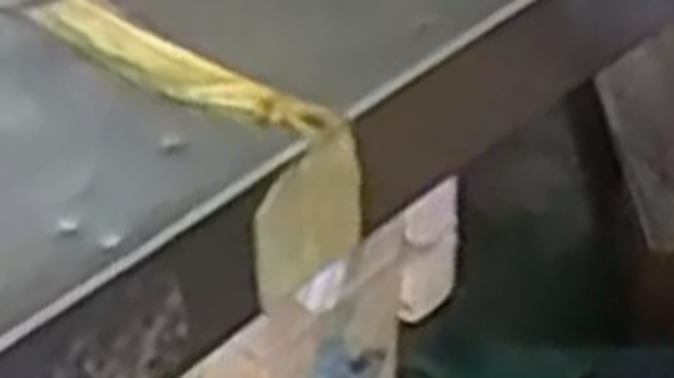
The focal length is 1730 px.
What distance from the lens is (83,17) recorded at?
564 millimetres

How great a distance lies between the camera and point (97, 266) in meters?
0.479

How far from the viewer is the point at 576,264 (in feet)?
4.975

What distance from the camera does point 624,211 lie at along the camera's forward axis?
140.4cm

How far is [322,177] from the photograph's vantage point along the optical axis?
1.742ft

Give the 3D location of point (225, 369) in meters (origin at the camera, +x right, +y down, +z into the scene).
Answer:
(-0.051, 0.084, 0.820)

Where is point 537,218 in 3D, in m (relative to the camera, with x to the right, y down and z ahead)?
(0.179, 0.027, 1.543)

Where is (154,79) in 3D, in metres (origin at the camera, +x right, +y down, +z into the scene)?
(-0.056, -0.034, 0.542)

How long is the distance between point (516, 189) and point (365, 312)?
2.419ft

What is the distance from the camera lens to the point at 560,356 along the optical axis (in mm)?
1390

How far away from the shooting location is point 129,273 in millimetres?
483

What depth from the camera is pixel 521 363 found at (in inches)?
53.91

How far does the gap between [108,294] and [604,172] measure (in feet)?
3.292

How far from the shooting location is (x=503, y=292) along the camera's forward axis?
1584mm
